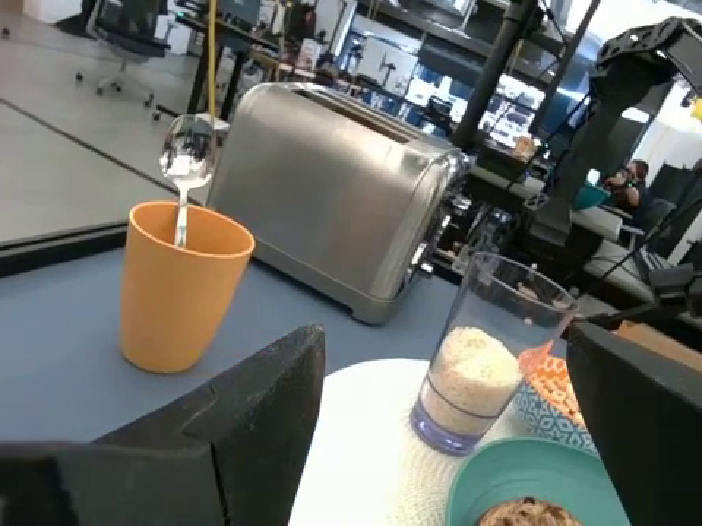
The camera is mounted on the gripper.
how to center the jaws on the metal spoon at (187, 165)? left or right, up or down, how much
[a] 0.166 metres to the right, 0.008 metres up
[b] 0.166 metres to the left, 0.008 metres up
[b]
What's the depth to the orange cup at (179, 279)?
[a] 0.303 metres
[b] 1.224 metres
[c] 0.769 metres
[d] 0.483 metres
[a]
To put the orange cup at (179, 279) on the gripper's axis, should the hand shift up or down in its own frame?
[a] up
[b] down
[b]
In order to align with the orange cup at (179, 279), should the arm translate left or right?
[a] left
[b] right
[a]
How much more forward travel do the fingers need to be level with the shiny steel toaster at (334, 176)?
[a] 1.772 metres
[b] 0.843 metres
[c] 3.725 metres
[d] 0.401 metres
[d]
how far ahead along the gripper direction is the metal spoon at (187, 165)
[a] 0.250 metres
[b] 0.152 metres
[a]
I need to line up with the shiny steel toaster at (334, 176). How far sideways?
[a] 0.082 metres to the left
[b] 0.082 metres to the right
[a]
